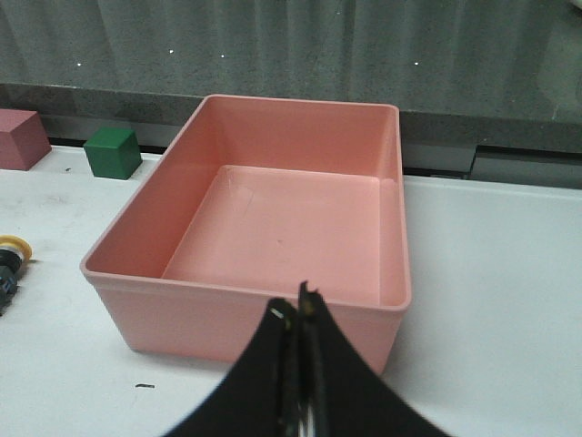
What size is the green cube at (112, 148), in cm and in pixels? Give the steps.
Physical size ~ 6.7 cm
Edge pixels: (112, 127), (112, 177)
Size in the image = 177 - 127 = 50 px
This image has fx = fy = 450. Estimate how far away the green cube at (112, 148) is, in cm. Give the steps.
Distance = focal length * physical size / size in the image = 450 * 6.7 / 50 = 60.3 cm
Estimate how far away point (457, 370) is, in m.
0.38
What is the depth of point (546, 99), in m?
0.56
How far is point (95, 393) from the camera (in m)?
0.36
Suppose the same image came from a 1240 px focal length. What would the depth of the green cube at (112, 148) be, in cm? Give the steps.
Distance = focal length * physical size / size in the image = 1240 * 6.7 / 50 = 166.2 cm
